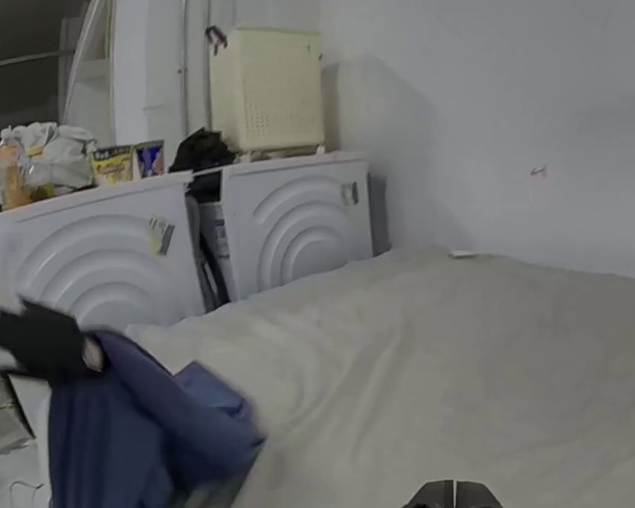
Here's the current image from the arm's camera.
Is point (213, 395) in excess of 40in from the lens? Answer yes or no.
no
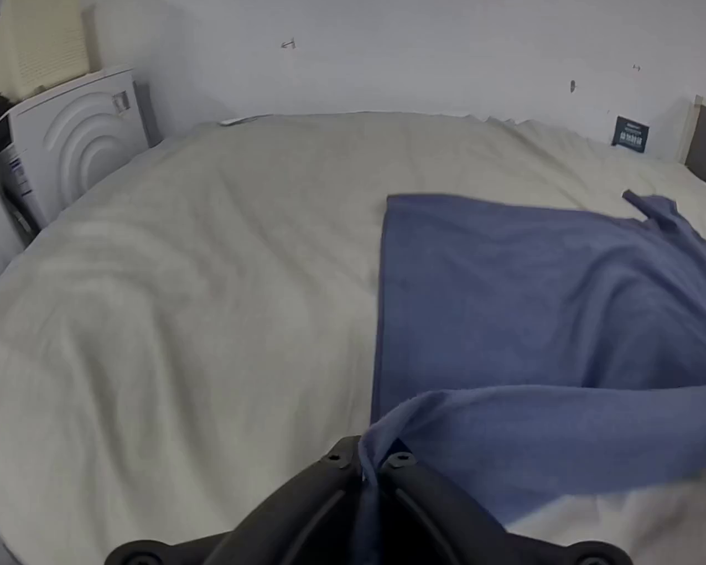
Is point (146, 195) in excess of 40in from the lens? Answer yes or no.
no
